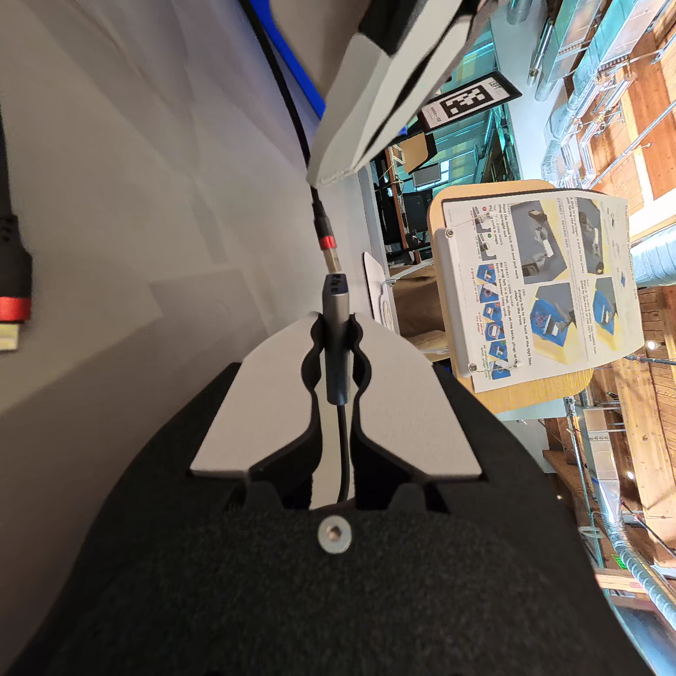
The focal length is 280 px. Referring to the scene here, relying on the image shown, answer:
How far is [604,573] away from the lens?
13.113ft

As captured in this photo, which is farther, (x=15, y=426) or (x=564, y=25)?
(x=564, y=25)

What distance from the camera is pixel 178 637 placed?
39mm

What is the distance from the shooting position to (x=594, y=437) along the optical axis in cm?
428.5

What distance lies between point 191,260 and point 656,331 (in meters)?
5.513

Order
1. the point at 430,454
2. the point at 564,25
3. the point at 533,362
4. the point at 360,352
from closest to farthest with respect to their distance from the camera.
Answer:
1. the point at 430,454
2. the point at 360,352
3. the point at 533,362
4. the point at 564,25

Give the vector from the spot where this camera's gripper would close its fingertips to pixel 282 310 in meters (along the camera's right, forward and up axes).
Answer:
(-0.039, 0.060, 0.010)

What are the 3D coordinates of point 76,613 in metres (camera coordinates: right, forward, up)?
(-0.040, 0.043, -0.042)

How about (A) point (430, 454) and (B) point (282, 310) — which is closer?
(A) point (430, 454)

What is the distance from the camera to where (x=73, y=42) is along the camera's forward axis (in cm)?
10.1

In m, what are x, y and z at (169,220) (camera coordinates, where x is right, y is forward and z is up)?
(-0.075, 0.126, 0.052)

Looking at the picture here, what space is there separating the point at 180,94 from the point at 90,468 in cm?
17.5

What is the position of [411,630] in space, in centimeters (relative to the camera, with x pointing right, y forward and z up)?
(1.0, 3.9, -4.1)

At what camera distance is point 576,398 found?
15.198 feet

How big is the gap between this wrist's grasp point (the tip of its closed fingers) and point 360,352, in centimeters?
4.7

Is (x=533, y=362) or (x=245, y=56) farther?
(x=533, y=362)

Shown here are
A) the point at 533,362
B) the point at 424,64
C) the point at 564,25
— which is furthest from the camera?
the point at 564,25

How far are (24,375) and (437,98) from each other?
149.3 centimetres

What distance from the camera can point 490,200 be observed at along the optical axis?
0.428m

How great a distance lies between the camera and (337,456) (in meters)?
0.246

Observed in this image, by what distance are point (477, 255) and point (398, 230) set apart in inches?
88.77

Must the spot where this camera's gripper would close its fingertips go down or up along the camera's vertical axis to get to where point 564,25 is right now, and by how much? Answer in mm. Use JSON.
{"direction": "up", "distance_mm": 3678}

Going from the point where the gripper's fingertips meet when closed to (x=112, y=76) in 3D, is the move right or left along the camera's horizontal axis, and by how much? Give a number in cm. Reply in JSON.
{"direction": "left", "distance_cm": 8.9}

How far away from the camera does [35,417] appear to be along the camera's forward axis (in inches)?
2.96

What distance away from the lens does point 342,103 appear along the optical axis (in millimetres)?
108

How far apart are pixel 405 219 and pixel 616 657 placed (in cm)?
283.0

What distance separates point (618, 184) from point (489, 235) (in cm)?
540.4
